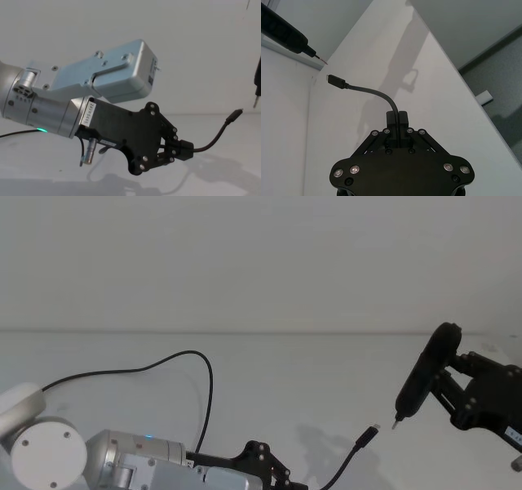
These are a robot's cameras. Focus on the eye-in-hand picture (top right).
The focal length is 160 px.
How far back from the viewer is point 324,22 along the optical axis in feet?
2.496

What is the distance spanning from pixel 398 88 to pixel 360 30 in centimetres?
38.2

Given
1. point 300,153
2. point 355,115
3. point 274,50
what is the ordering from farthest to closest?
1. point 274,50
2. point 300,153
3. point 355,115

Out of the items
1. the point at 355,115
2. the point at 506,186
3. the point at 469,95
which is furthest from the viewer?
the point at 355,115

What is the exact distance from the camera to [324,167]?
0.452 m

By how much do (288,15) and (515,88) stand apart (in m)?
1.230

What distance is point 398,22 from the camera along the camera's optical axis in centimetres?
42.2

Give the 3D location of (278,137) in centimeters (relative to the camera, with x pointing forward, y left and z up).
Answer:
(56.0, 39.7, -13.6)

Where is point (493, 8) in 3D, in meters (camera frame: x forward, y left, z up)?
(0.837, -0.540, 0.478)

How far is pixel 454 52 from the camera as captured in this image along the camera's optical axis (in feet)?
3.377

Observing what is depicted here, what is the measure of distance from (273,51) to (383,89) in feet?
2.546

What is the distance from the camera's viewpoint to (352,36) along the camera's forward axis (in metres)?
0.652

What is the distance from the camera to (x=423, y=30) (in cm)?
34.1

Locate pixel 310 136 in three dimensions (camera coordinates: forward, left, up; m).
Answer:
(0.609, 0.309, -0.146)

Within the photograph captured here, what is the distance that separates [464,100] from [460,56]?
0.953m

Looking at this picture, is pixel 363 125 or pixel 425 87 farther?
pixel 363 125

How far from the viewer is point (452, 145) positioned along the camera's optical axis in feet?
0.732

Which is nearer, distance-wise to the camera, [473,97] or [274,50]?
[473,97]

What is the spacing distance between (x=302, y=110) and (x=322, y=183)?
40.1 cm

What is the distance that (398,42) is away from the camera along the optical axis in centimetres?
39.3

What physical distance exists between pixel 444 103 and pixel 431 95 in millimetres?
30

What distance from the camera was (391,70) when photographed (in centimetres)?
37.8
